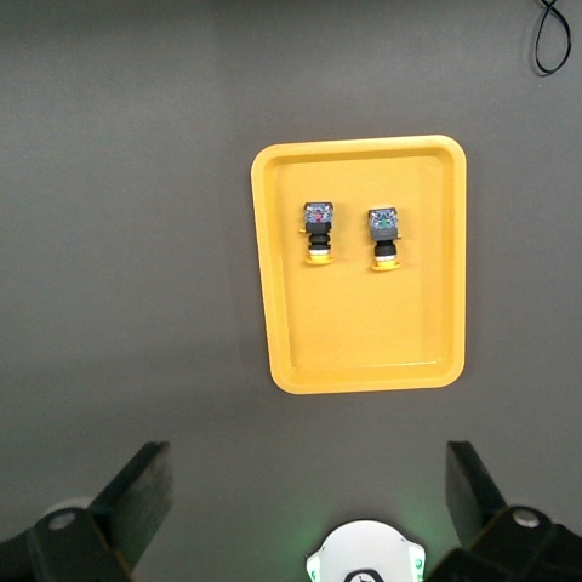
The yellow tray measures 0.26 m across.
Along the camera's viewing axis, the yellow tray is 0.66 m out.
